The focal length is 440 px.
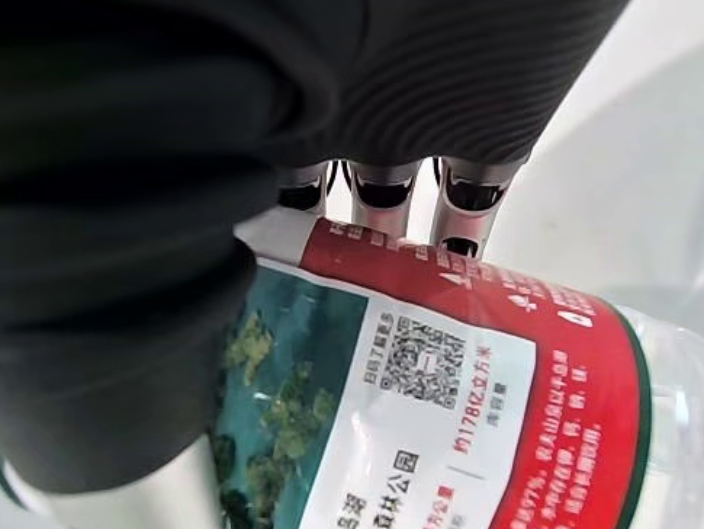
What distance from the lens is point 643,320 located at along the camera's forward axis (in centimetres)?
9.4

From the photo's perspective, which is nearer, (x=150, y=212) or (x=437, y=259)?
(x=150, y=212)

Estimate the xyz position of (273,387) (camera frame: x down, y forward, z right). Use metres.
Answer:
(0.022, 0.076, -0.014)

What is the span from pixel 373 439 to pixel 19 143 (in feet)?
0.202

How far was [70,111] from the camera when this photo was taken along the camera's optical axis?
3.8 cm

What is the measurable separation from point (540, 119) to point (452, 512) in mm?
66

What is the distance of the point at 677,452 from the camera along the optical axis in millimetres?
74

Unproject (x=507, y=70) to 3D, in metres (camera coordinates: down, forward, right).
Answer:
(-0.025, 0.059, 0.020)

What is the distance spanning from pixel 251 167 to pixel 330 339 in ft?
0.120

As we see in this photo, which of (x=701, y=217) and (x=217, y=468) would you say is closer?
(x=217, y=468)

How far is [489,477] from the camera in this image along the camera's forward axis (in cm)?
7.1

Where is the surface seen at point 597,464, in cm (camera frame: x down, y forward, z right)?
(3.5, 7.3, 4.3)

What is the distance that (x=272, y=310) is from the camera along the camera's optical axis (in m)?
0.080

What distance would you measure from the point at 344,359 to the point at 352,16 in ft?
0.168

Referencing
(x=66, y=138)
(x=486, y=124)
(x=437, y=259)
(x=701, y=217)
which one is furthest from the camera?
(x=701, y=217)

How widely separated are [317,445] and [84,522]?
0.037 metres

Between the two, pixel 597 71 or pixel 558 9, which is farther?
pixel 597 71

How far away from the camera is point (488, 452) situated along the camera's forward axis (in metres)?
0.072

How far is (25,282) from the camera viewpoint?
0.043 metres

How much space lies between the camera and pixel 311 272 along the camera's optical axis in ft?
0.284

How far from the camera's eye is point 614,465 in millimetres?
73

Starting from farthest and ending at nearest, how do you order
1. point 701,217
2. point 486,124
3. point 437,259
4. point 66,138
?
point 701,217
point 437,259
point 486,124
point 66,138
